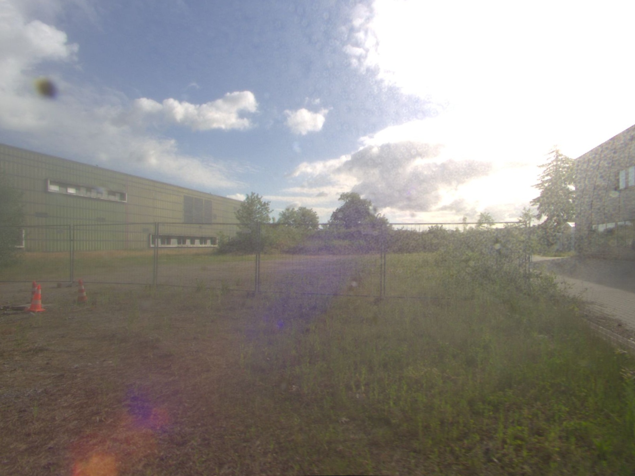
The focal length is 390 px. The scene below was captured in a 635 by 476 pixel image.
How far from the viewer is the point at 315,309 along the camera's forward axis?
8.66m

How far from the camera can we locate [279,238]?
54460 millimetres

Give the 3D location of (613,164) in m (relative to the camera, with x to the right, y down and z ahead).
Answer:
(24.96, -5.95, 31.39)

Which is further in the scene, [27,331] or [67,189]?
[67,189]

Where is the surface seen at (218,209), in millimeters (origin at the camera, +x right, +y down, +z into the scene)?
(-18411, -5106, 74884)

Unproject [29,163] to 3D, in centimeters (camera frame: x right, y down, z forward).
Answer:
(-2833, -703, 4047)

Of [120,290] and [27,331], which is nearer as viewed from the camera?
[27,331]

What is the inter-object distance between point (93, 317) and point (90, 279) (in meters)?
8.73

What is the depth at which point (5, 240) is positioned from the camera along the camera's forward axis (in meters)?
22.3

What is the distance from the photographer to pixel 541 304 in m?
7.72

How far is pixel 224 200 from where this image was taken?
7675 cm

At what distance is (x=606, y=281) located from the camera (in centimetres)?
1434

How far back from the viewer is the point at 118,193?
169 feet

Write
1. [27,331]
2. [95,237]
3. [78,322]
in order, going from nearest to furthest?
[27,331] → [78,322] → [95,237]

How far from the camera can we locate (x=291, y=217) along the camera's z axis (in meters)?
75.7

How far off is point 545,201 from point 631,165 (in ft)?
176

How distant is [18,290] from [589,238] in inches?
1666

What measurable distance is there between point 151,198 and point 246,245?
644 inches

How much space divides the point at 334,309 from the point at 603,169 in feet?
118

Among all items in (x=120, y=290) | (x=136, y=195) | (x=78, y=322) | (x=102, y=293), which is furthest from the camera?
(x=136, y=195)

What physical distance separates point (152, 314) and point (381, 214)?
71.8 meters

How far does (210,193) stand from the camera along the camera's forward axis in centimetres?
7219

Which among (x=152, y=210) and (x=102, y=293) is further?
(x=152, y=210)
